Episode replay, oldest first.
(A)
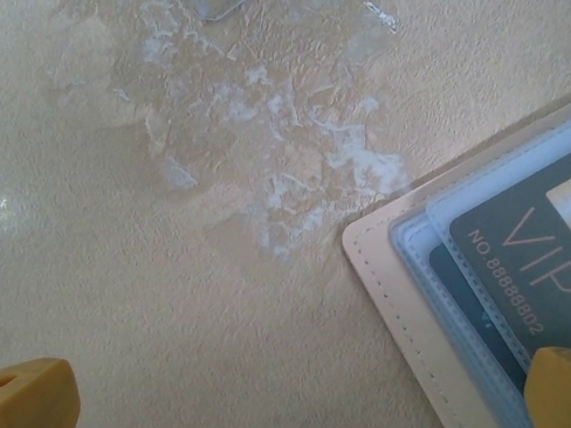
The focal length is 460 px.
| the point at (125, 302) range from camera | 12.3 centimeters. |
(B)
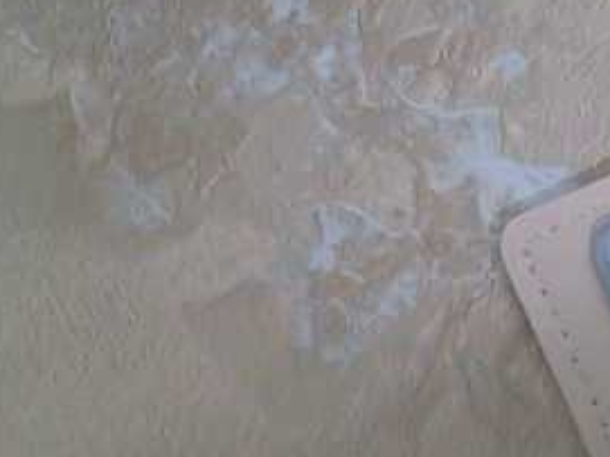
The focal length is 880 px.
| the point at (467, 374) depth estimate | 11.2 centimeters. |
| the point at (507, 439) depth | 11.0 centimeters. |
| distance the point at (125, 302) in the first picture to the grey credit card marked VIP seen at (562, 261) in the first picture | 10.6 centimeters. |
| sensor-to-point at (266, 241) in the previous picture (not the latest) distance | 11.9 centimeters. |
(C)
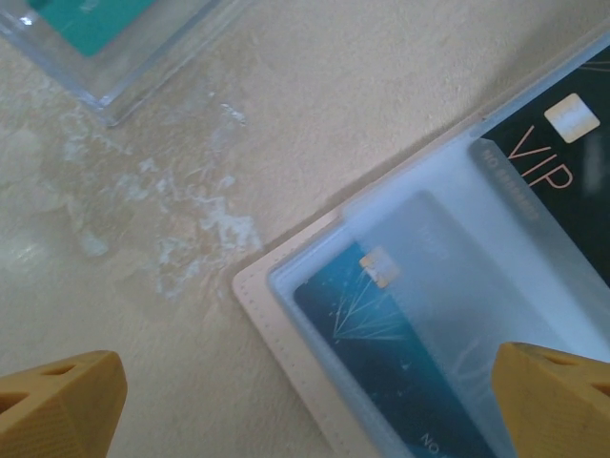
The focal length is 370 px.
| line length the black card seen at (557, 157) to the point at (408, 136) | 4.5 centimeters. |
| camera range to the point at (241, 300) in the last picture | 12.7 centimeters. |
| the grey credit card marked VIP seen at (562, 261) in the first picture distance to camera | 9.7 centimeters. |
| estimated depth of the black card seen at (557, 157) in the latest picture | 11.0 centimeters. |
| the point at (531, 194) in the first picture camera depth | 10.2 centimeters. |
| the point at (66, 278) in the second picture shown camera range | 12.6 centimeters. |
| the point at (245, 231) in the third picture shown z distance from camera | 13.1 centimeters. |
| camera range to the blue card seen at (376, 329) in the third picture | 11.8 centimeters. |
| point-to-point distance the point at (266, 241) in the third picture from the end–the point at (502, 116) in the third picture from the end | 6.8 centimeters. |
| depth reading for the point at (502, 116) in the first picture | 11.4 centimeters. |
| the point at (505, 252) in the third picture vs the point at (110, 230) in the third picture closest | The point at (505, 252) in the third picture. |
